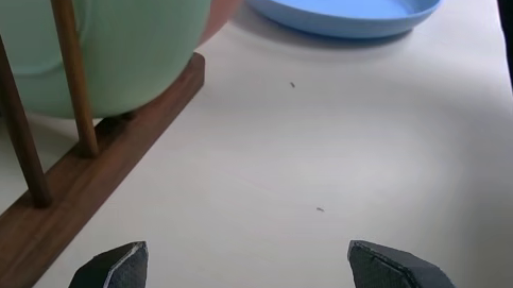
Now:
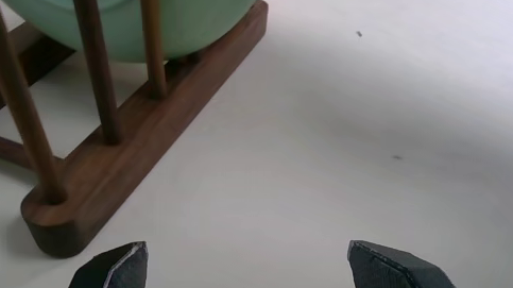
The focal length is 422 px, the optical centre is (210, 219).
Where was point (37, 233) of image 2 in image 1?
out of view
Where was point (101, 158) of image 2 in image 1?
[29, 222]
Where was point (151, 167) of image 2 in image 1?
[83, 225]
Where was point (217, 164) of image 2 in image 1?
[147, 220]
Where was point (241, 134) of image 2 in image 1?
[173, 189]
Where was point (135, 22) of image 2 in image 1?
[64, 89]
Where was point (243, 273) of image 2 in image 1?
out of view
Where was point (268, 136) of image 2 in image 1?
[198, 191]
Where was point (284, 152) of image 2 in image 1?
[212, 207]
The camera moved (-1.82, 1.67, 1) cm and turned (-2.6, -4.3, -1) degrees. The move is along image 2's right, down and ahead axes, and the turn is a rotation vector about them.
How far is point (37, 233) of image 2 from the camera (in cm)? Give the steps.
In image 1: out of view, so can't triangulate
Estimated depth: about 14.9 cm
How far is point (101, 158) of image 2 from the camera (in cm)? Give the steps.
In image 1: (29, 222)
Lens distortion: small
Without the rotation = (29, 222) rotated by (2.6, 4.3, 1) degrees = (65, 200)
Disparity in y = 200 - 158 = 42 px
Pixels from centre = 200 - 219 = -19 px
Depth = (focal length * move down - pixels from centre * move ahead) / disparity = (422 * 1.67 - (-19) * 1) / 42 = (704.74 - (-19)) / 42 = 723.74 / 42 = 17.2 cm
